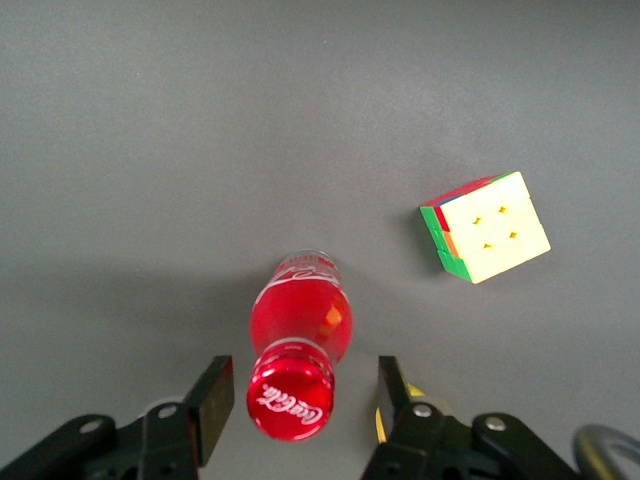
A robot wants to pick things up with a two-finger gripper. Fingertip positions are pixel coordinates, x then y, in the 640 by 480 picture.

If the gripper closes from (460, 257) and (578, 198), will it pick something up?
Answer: No

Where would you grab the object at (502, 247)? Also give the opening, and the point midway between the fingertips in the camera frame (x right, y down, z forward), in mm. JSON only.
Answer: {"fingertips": [[413, 251], [536, 200]], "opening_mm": 88, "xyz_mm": [99, -10, 254]}

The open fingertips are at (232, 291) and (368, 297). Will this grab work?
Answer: No

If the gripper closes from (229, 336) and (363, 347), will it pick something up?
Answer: Yes

